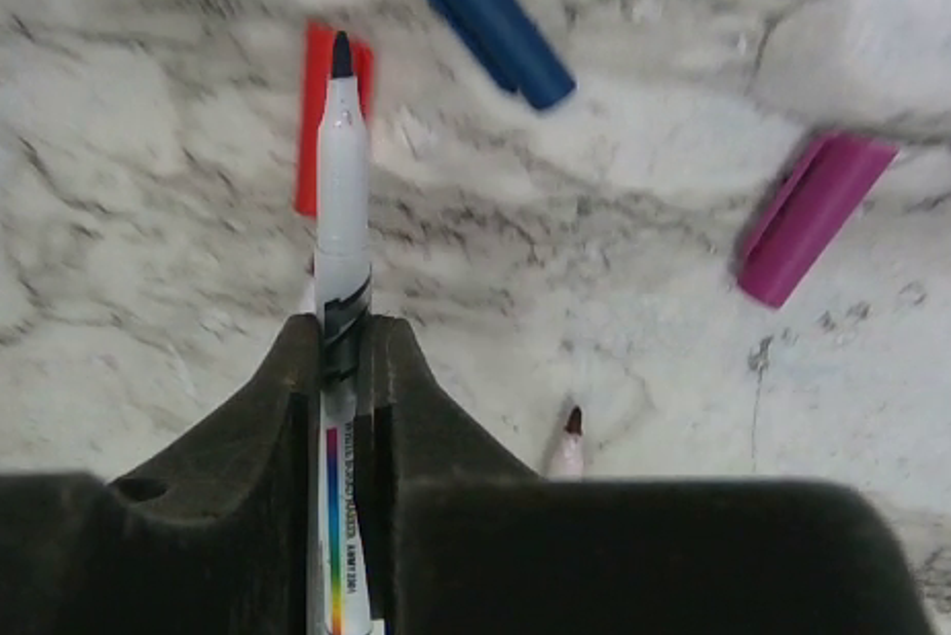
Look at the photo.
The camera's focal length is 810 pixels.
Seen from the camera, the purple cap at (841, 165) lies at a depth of 16.7 cm.
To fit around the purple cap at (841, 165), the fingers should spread 1.5 cm.
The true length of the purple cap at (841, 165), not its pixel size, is 4.0 cm.
